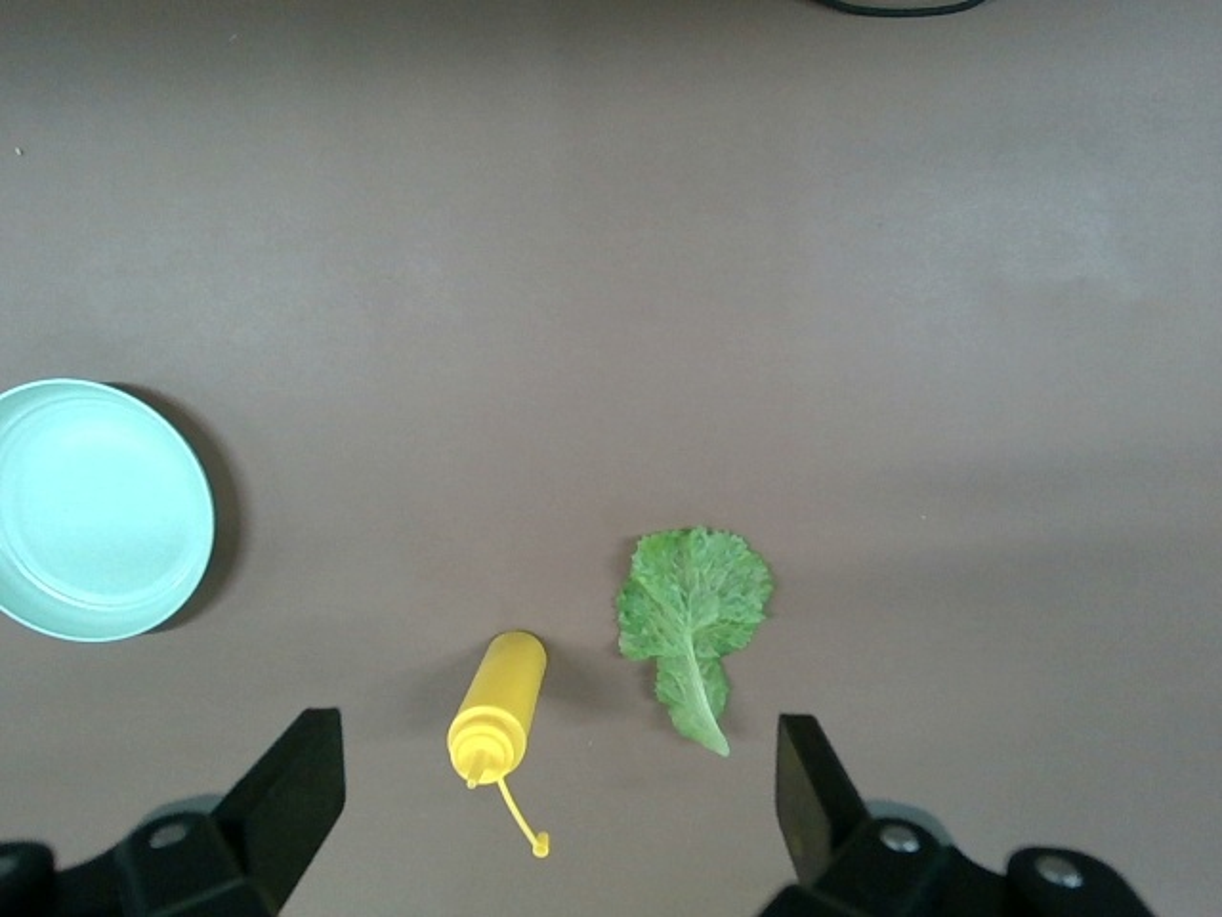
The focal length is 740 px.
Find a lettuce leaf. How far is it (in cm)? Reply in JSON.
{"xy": [694, 597], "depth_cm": 55.1}
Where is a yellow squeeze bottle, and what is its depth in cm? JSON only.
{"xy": [489, 730], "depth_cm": 43.2}
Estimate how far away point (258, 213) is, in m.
0.53
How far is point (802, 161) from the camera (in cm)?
52.4
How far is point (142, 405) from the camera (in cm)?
52.7
